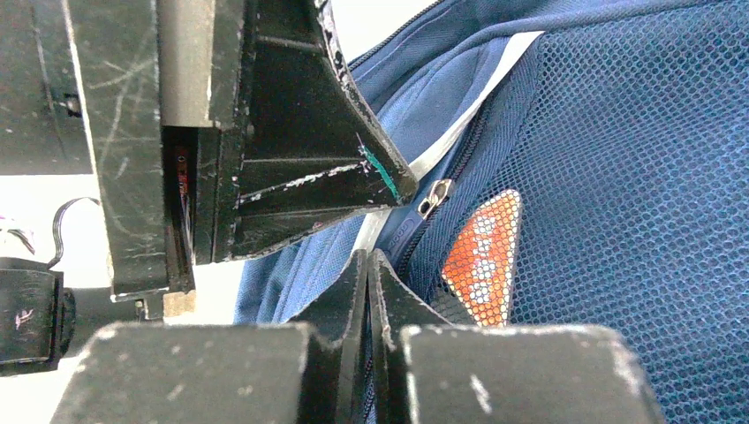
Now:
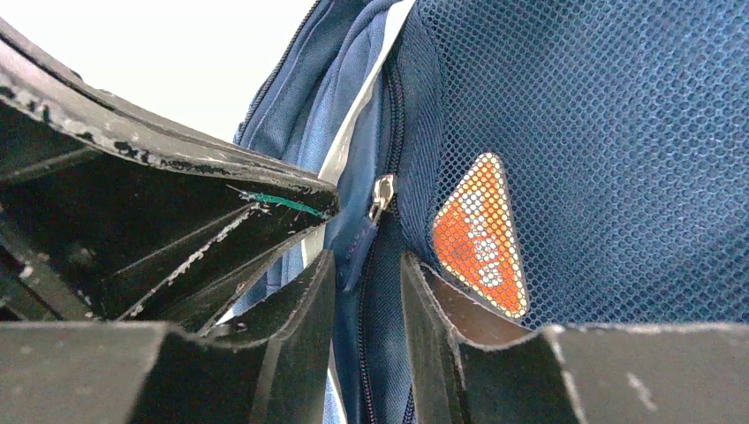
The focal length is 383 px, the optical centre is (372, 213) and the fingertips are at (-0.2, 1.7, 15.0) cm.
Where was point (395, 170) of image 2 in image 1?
[455, 177]
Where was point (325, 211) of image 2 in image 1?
[402, 197]
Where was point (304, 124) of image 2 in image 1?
[379, 107]
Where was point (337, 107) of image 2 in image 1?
[419, 104]
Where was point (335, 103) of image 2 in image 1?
[417, 100]
